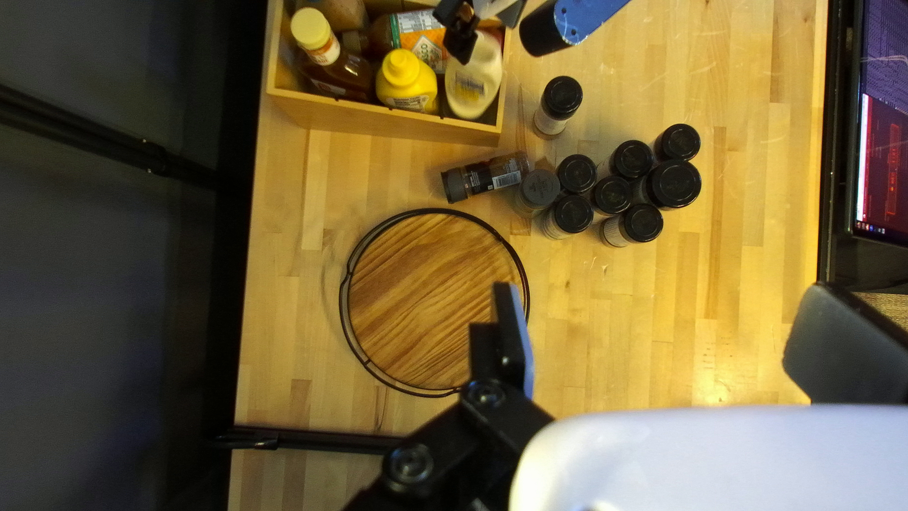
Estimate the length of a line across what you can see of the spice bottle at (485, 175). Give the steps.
Actual size ≈ 11.4 cm
Endpoints: (444, 188), (528, 163)
Size in pixels = √((528 − 444)² + (188 − 163)²) = 88 px
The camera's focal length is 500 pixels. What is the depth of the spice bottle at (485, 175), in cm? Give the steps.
Distance = focal length × actual size ÷ size in pixels = 500 × 11.4 ÷ 88 = 64.8 cm
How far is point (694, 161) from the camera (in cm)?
66.8
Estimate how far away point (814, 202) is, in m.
0.665
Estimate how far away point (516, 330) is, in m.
0.120
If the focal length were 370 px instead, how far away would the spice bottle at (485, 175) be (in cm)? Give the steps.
Distance = focal length × actual size ÷ size in pixels = 370 × 11.4 ÷ 88 = 47.9 cm
